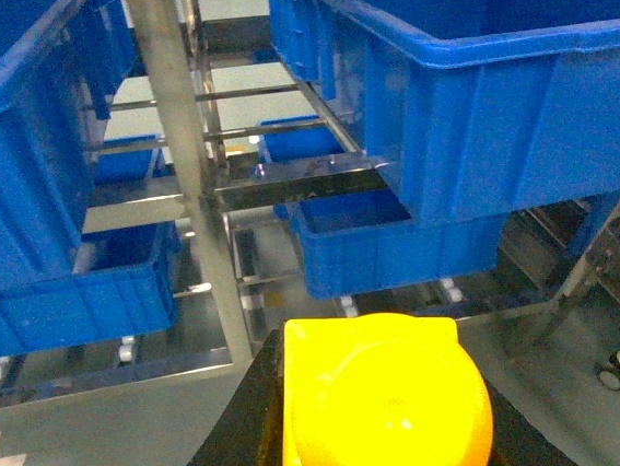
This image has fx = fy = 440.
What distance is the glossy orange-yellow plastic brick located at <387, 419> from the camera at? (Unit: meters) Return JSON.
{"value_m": 0.061}
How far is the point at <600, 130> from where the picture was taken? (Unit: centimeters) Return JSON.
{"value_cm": 39.7}
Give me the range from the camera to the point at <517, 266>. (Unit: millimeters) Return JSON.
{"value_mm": 1062}
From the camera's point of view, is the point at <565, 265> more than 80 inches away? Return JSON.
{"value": false}
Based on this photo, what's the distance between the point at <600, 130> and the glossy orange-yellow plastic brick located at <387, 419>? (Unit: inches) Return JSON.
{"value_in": 17.1}
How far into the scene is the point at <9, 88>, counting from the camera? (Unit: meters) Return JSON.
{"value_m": 0.307}
